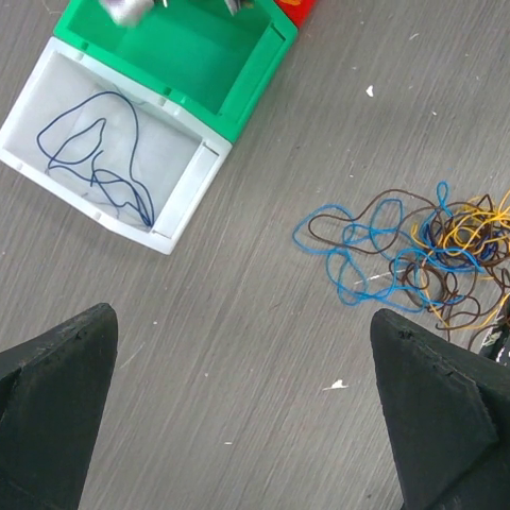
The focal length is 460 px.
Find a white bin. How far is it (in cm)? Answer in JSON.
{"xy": [132, 126], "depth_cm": 46.9}
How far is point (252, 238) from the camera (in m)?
0.451
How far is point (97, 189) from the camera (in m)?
0.472
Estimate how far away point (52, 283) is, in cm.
48.4
